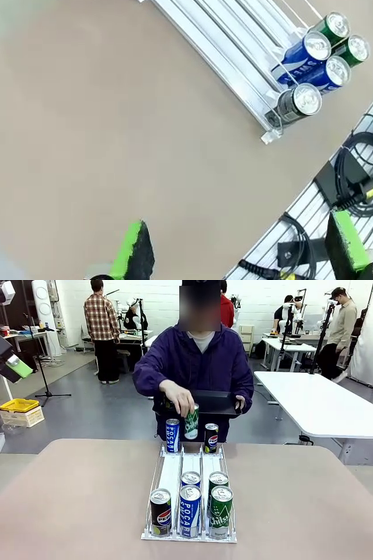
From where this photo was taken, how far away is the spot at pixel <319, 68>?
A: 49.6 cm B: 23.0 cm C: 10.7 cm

A

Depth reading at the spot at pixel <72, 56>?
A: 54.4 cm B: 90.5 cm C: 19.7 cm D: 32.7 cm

A

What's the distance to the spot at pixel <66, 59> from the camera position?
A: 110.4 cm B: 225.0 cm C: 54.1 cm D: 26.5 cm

C

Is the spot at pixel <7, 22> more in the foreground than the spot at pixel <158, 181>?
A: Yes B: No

B

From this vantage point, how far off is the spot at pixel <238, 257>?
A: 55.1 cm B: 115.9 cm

A

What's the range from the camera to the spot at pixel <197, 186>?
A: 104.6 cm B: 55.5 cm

B

